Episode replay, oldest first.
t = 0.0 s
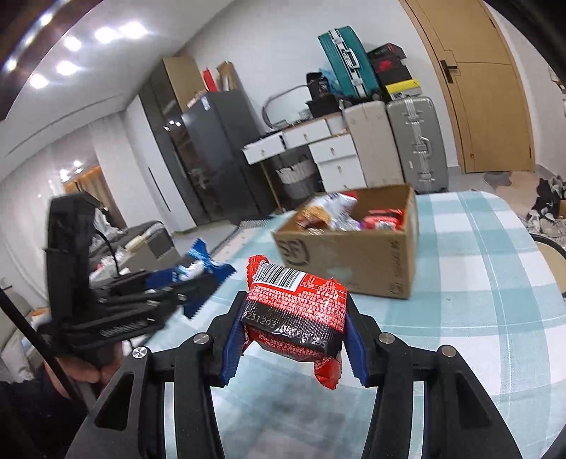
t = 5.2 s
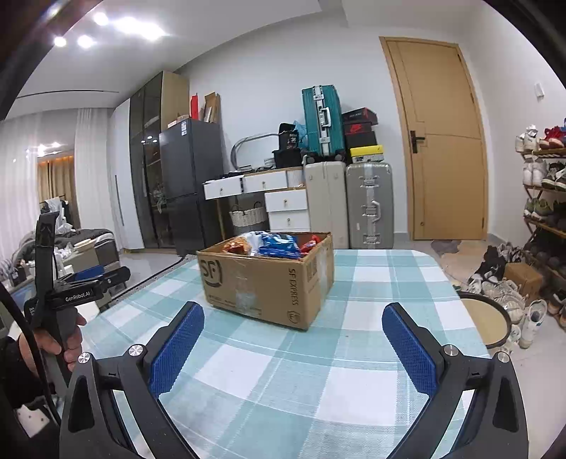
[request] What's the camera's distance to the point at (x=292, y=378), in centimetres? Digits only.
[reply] 21.0
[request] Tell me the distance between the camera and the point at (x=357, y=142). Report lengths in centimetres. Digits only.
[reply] 153.3
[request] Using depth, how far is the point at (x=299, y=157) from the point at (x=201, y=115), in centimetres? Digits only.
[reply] 149.9
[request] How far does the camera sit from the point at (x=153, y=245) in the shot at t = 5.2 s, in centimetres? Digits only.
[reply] 256.0
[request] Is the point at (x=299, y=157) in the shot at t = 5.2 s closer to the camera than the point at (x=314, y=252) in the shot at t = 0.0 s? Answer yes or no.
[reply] no
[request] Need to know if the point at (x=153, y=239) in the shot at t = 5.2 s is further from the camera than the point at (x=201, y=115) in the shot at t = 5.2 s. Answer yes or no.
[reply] yes
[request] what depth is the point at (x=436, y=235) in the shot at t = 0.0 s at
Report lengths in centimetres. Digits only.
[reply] 33.4
